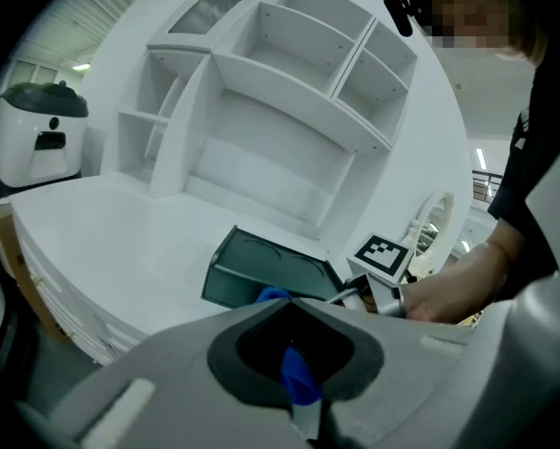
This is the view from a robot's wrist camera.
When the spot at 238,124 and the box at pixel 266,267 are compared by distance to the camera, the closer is the box at pixel 266,267.
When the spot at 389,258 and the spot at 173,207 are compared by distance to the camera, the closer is the spot at 389,258.
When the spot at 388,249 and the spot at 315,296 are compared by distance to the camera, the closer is the spot at 388,249.
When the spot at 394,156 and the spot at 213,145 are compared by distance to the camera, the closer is the spot at 394,156.
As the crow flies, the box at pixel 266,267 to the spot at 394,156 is 59.9 centimeters.
